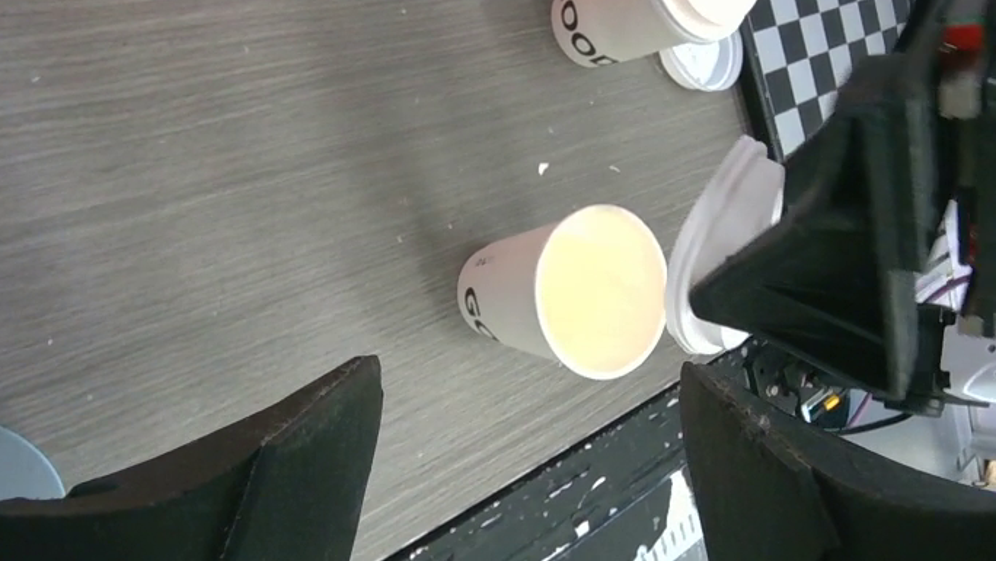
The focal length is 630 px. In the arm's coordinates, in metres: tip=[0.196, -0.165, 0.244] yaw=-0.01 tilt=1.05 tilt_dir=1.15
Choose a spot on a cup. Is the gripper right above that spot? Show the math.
Cup: at (562, 286)
Going straight down, the gripper lands at: (290, 342)
Error right in the image ≈ 0.103 m
Error up in the image ≈ 0.028 m
Image right, in the arm's axes = (cos(yaw), sin(yaw)) = (cos(-0.01), sin(-0.01)) = (1.000, -0.010)
Image up, in the arm's axes = (-sin(yaw), cos(yaw)) = (0.010, 1.000)
Move = error right * image right + error up * image up = 0.103 * (1.000, -0.010) + 0.028 * (0.010, 1.000) = (0.103, 0.027) m
Goal = tip + move = (0.196, -0.165) + (0.103, 0.027) = (0.299, -0.138) m
Length of the move = sqrt(0.103^2 + 0.027^2) = 0.106 m
Lined up (within 0.02 m)? 0.106 >= 0.02, so no
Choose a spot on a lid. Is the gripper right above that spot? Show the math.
Lid: at (699, 64)
Going straight down, the gripper lands at: (290, 342)
Error right in the image ≈ 0.309 m
Error up in the image ≈ 0.218 m
Image right, in the arm's axes = (cos(yaw), sin(yaw)) = (cos(-0.01), sin(-0.01)) = (1.000, -0.010)
Image up, in the arm's axes = (-sin(yaw), cos(yaw)) = (0.010, 1.000)
Move = error right * image right + error up * image up = 0.309 * (1.000, -0.010) + 0.218 * (0.010, 1.000) = (0.311, 0.215) m
Goal = tip + move = (0.196, -0.165) + (0.311, 0.215) = (0.507, 0.050) m
Length of the move = sqrt(0.311^2 + 0.215^2) = 0.378 m
Lined up (within 0.02 m)? 0.378 >= 0.02, so no
